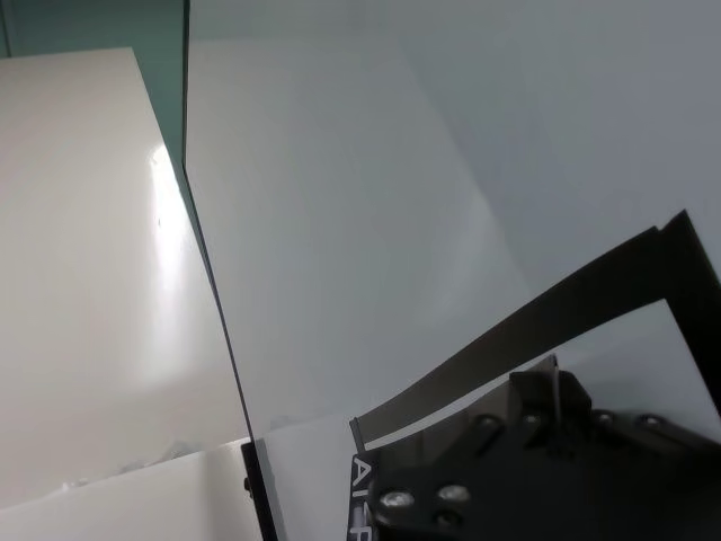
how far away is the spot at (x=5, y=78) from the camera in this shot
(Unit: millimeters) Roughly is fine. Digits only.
1754

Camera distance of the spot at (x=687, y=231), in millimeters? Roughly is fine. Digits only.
164

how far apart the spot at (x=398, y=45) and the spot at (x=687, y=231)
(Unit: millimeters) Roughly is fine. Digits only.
153

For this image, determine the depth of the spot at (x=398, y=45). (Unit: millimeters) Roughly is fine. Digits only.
276

